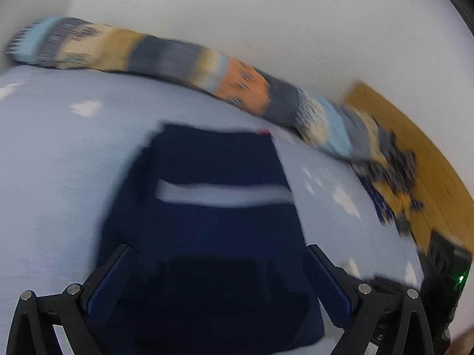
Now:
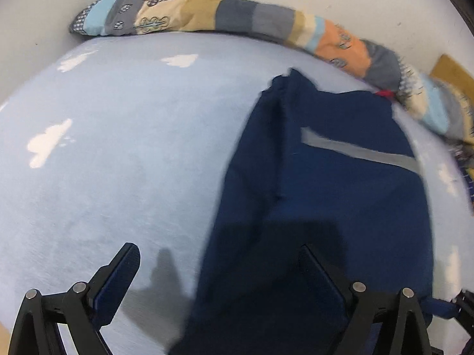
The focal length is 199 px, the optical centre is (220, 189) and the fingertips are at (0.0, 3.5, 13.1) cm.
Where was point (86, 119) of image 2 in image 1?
[7, 165]
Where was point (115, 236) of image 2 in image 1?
[32, 274]
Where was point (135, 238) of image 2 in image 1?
[46, 275]
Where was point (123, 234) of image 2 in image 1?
[37, 272]
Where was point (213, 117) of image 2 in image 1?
[102, 175]
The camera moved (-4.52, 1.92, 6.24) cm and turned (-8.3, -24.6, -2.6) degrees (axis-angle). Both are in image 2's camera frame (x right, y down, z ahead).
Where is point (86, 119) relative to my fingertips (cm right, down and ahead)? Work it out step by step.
Same point in image 1: (7, 165)
Lens distortion: too large to triangulate
Depth ~ 23.4 cm
Right of the camera ~ -20.0 cm
Down from the camera ~ -10.4 cm
Offset = (right, down, depth) - fingertips = (-20.0, -10.4, 23.4) - (0.0, 3.5, 13.1) = (-20.0, -13.9, 10.3) cm
Between the fingers? no
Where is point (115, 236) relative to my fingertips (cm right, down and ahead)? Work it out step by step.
Same point in image 1: (32, 274)
Lens distortion: too large to triangulate
Depth ~ 15.0 cm
Right of the camera ~ -9.0 cm
Down from the camera ~ 4.1 cm
Offset = (right, down, depth) - fingertips = (-9.0, 4.1, 15.0) - (0.0, 3.5, 13.1) = (-9.0, 0.6, 1.9) cm
Between the fingers? no
